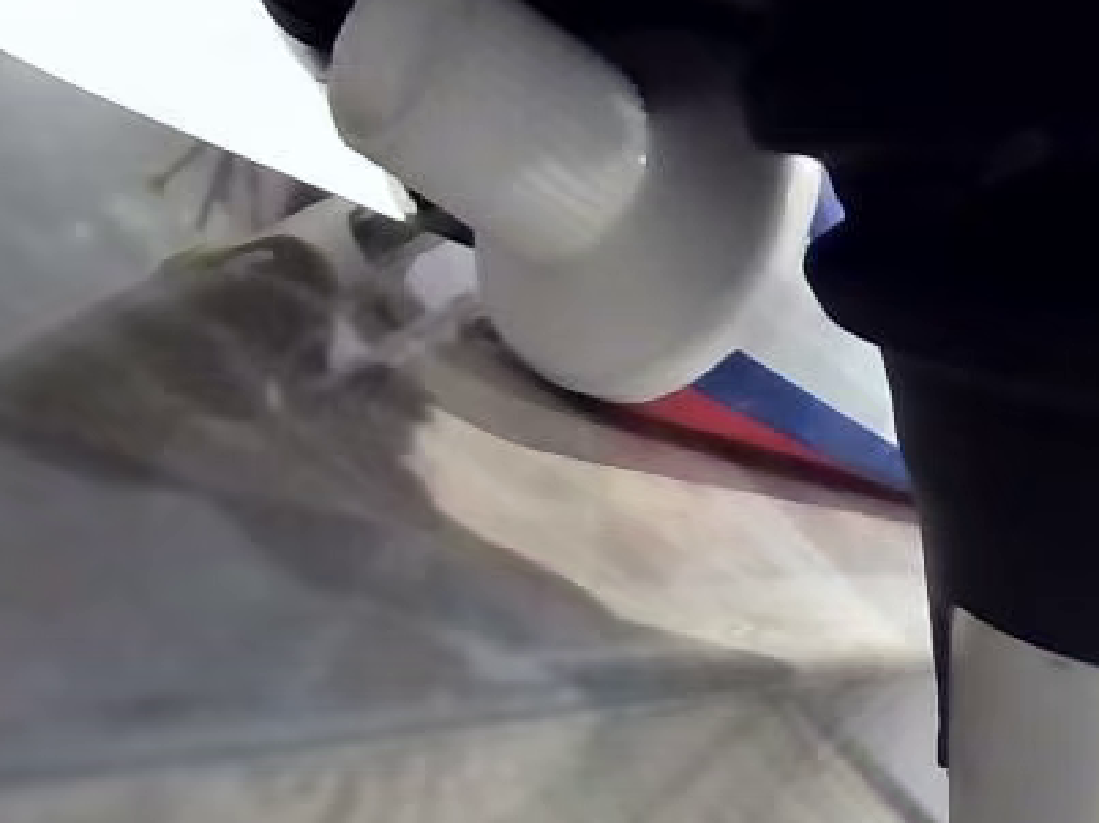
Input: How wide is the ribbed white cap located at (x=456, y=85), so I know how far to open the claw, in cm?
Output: 1.9 cm.
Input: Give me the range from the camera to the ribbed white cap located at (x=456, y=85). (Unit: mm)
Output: 66 mm.
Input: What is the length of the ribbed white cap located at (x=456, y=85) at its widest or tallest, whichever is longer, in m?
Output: 0.029 m.
